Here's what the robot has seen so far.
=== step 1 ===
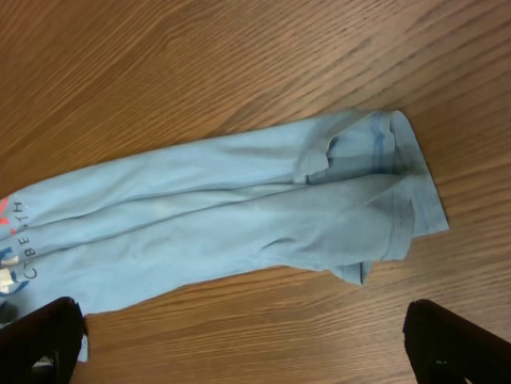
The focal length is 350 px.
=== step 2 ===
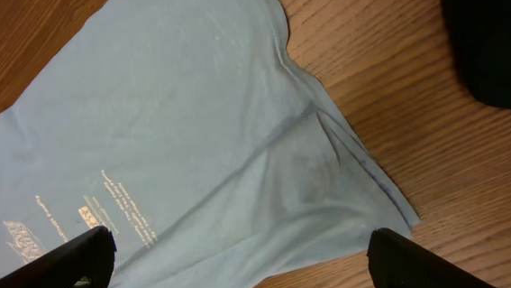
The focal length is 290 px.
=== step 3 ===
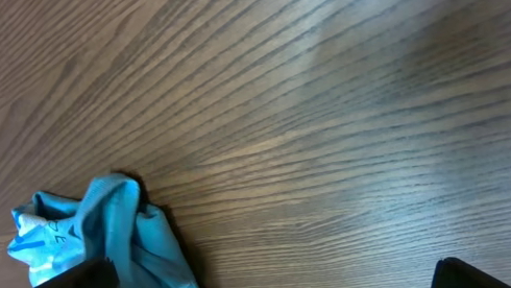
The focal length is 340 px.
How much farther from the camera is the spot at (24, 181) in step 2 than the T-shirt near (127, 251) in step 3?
7.2 centimetres

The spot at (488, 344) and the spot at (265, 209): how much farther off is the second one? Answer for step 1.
25.6 centimetres

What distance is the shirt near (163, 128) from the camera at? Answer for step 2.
29.4 centimetres

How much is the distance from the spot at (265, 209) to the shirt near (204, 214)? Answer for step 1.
6.4 centimetres

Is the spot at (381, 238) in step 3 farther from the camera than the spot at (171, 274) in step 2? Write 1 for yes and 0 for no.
0

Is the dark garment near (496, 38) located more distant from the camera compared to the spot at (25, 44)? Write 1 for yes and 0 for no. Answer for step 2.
0

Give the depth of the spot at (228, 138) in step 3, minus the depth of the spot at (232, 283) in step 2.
-6.3 centimetres

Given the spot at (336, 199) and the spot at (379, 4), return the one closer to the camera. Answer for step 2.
The spot at (379, 4)

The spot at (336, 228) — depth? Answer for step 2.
27.2 centimetres

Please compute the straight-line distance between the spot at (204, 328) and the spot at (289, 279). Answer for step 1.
12.7 centimetres

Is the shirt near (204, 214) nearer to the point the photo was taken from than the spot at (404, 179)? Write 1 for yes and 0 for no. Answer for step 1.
0

